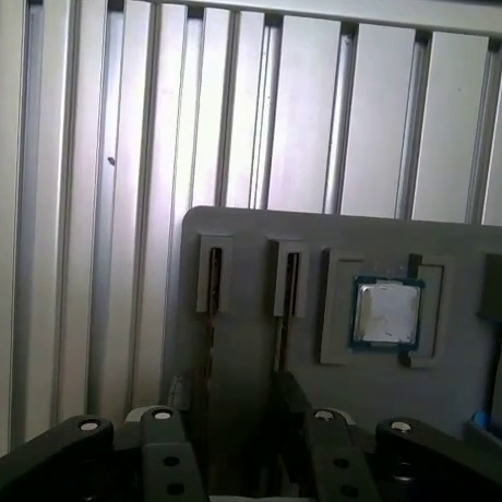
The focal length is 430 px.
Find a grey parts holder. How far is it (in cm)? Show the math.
Position in the image: (438, 382)
Opposite edges: (167, 326), (496, 349)
Span in pixels = sqrt((496 - 167)^2 + (349 - 326)^2) = 330 px
Real span ≈ 17.6 cm
Distance = focal length * real span / span in pixels = 430 * 17.6 / 330 = 22.9 cm
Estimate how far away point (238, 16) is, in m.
0.215
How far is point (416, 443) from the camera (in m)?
0.102
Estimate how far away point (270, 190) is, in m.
0.224
